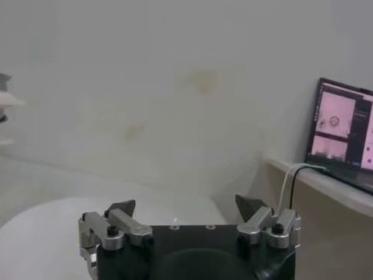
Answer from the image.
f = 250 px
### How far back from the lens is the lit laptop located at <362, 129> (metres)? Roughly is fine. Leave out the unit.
0.77

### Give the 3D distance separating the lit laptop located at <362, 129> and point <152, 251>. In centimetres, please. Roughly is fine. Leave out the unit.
84

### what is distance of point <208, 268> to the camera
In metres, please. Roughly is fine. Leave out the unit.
0.12

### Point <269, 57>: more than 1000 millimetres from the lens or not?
nope

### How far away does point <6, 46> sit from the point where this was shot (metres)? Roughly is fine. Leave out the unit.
0.62

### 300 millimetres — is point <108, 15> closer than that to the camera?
nope

